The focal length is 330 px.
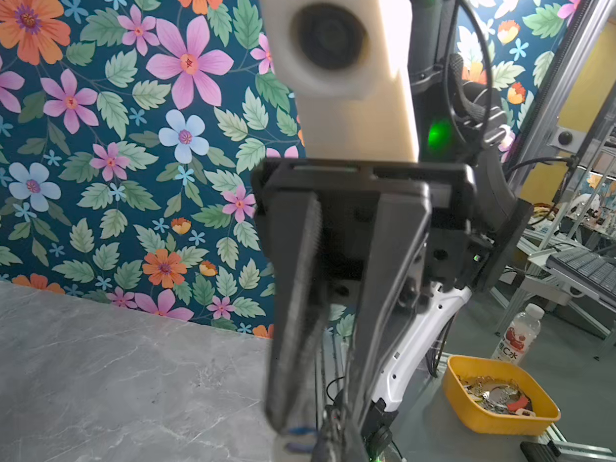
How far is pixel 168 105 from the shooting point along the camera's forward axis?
0.645m

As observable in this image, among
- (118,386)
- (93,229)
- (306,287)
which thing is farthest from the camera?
(93,229)

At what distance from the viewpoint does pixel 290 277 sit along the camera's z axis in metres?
0.127

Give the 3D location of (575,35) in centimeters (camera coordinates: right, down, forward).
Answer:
(48.5, -33.1, 57.4)

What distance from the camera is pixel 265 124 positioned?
65.1cm

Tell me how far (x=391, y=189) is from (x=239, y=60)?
0.565m

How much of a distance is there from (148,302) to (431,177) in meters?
0.772

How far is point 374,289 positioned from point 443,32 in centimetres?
16.9

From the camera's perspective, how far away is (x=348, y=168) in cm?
15.6

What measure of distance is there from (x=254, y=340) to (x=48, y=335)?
347 mm

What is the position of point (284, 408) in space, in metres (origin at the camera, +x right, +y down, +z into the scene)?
(-0.007, 0.055, 0.107)

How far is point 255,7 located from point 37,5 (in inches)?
13.52

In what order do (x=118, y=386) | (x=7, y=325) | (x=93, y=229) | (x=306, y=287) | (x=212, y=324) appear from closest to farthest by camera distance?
(x=306, y=287), (x=118, y=386), (x=7, y=325), (x=93, y=229), (x=212, y=324)

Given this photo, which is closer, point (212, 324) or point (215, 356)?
point (215, 356)

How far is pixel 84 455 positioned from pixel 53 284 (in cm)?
43.8

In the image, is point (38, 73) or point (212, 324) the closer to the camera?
point (38, 73)

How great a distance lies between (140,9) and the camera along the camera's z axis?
596 millimetres

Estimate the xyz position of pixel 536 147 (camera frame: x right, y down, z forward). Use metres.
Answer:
(0.458, -0.156, 0.630)

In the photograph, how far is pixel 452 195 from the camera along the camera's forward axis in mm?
145

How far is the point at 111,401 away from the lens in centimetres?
51.9

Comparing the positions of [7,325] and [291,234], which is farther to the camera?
[7,325]

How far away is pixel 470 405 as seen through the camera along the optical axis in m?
0.619

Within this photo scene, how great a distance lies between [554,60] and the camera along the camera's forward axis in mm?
600
